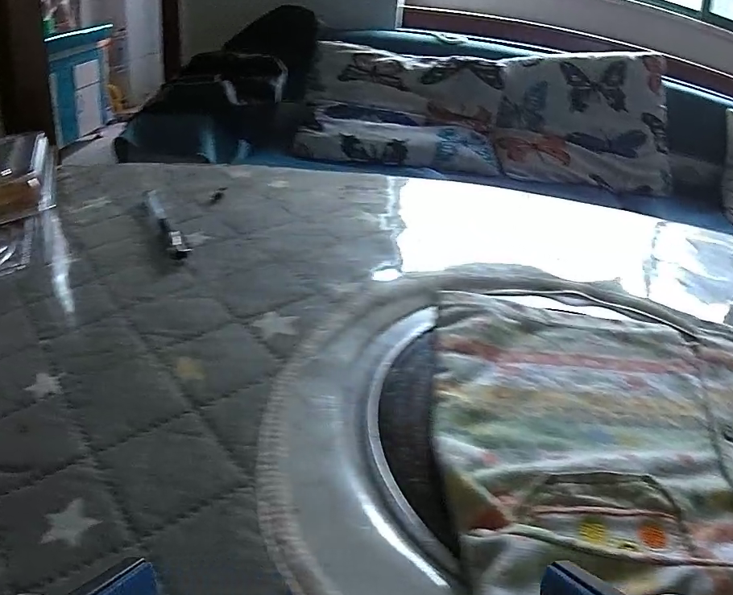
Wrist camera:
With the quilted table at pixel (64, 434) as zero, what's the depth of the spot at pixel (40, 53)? about 1935 millimetres
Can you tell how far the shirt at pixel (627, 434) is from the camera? about 270 millimetres
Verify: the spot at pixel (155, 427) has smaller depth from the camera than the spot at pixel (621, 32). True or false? true
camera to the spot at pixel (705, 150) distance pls about 1795 millimetres
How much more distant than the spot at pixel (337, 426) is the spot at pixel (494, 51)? about 1557 millimetres
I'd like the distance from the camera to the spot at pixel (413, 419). about 274 millimetres
